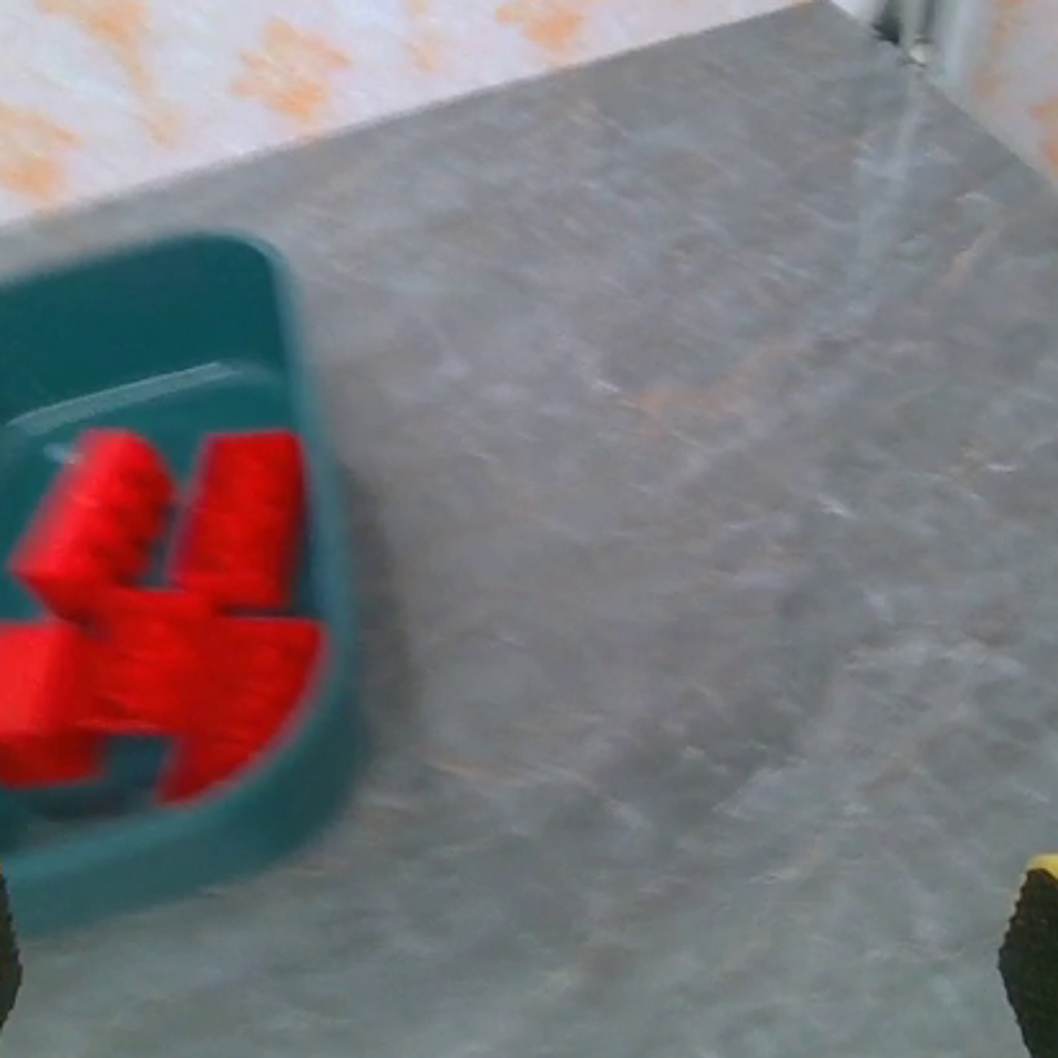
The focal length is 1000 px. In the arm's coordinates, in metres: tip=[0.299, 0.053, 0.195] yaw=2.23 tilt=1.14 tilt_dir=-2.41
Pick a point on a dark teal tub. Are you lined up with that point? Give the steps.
Dark teal tub: at (162, 341)
Where the gripper would land if lowered straight down: below the image
Error right in the image ≈ -0.166 m
Error up in the image ≈ 0.283 m
Image right, in the arm's axes = (cos(yaw), sin(yaw)) = (cos(2.23), sin(2.23)) = (-0.612, 0.790)
Image up, in the arm's axes = (-sin(yaw), cos(yaw)) = (-0.790, -0.612)
Move = error right × image right + error up × image up = -0.166 × (-0.612, 0.790) + 0.283 × (-0.790, -0.612) = (-0.122, -0.304) m
New position = tip + move = (0.299, 0.053) + (-0.122, -0.304) = (0.177, -0.251) m
Distance to move = √((-0.122)² + (-0.304)²) = 0.328 m
Lined up (within 0.02 m)? 0.328 ≥ 0.02, so no
